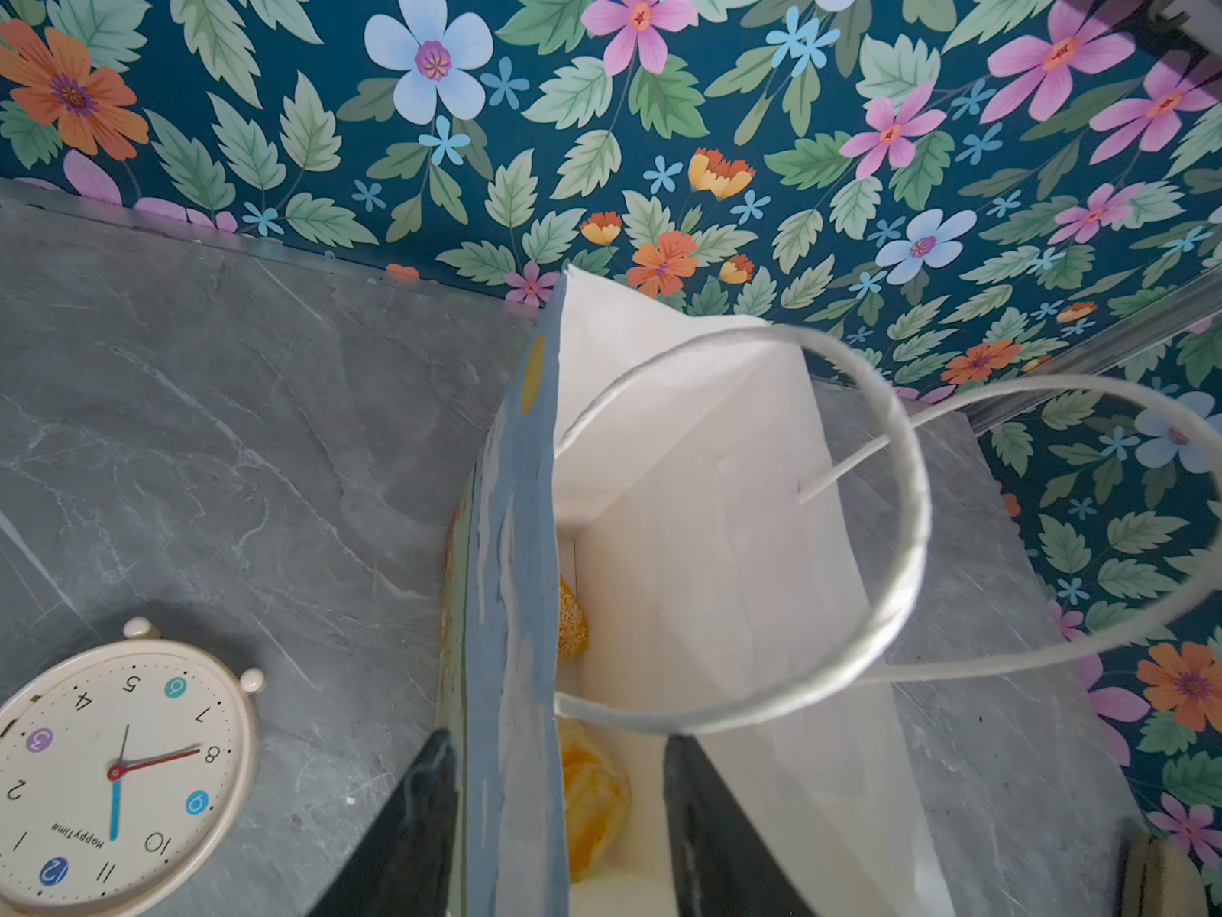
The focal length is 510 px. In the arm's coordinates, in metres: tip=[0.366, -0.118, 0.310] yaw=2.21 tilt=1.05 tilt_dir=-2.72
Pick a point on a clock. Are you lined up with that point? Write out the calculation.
Clock: pixel (101, 781)
Where the gripper would land if it went straight down: (493, 772)
Gap right in the image ≈ -0.151 m
Gap up in the image ≈ 0.003 m
Image right, in the arm's axes = (cos(yaw), sin(yaw)) = (cos(2.21), sin(2.21)) = (-0.597, 0.803)
Image up, in the arm's axes = (-sin(yaw), cos(yaw)) = (-0.803, -0.597)
Move = gap right × image right + gap up × image up = -0.151 × (-0.597, 0.803) + 0.003 × (-0.803, -0.597) = (0.088, -0.123) m
New position = tip + move = (0.366, -0.118) + (0.088, -0.123) = (0.454, -0.241) m
Distance to move = √(0.088² + (-0.123)²) = 0.151 m
Lined up (within 0.02 m)? 0.151 ≥ 0.02, so no
